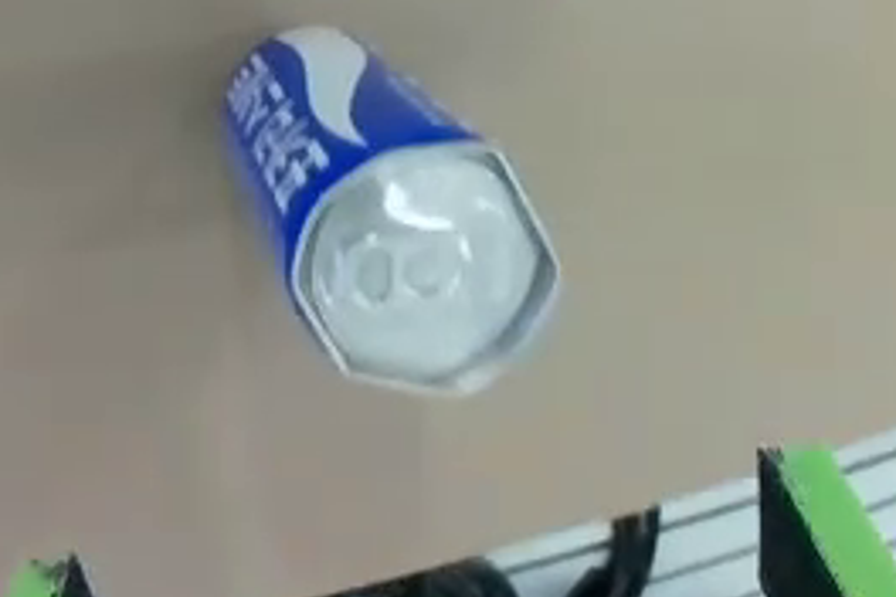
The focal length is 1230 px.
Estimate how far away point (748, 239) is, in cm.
40.3
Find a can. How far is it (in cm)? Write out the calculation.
Pixel: (385, 218)
Endpoints: (281, 259), (496, 151)
Apparent size = √((496 − 281)² + (259 − 151)²) = 241 px
True size ≈ 4.5 cm
Distance from the camera = focal length × true size / apparent size = 1230 × 4.5 / 241 = 23.0 cm
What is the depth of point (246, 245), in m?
0.36
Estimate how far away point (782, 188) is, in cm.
40.2
